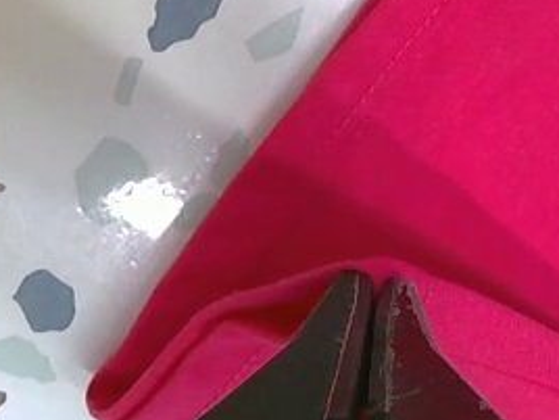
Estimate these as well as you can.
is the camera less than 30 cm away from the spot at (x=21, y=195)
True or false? True.
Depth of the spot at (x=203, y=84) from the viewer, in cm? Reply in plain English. The range from the camera to the spot at (x=203, y=84) is 17.8 cm.
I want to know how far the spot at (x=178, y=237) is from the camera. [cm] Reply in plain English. In camera coordinates, the spot at (x=178, y=237) has a depth of 19.1 cm.
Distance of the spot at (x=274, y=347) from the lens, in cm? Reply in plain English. Measured from the camera, the spot at (x=274, y=347) is 20.1 cm away.
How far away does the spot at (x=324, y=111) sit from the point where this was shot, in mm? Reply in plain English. The range from the camera to the spot at (x=324, y=111) is 184 mm.
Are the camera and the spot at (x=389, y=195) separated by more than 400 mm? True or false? False.
